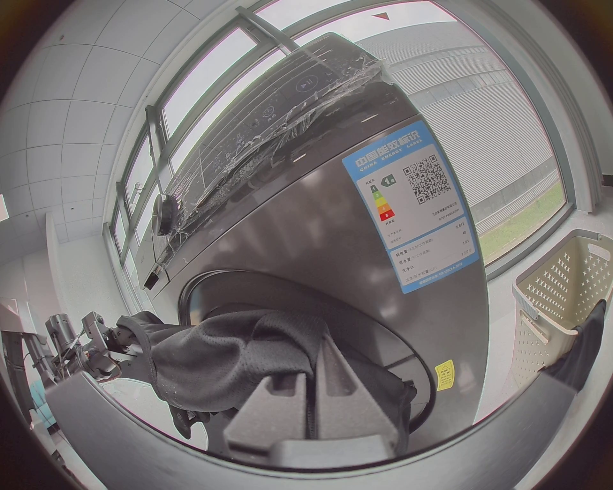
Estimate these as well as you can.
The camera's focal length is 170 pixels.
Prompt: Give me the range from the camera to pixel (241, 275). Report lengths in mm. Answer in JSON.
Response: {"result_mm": 177}

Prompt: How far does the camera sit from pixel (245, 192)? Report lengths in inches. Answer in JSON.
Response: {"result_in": 5}

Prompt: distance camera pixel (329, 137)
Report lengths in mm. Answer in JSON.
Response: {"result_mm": 110}

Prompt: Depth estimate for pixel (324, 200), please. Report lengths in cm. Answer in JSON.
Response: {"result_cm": 12}

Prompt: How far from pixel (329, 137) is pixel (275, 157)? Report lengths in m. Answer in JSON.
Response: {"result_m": 0.04}

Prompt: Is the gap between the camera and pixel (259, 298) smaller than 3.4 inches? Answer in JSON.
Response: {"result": false}

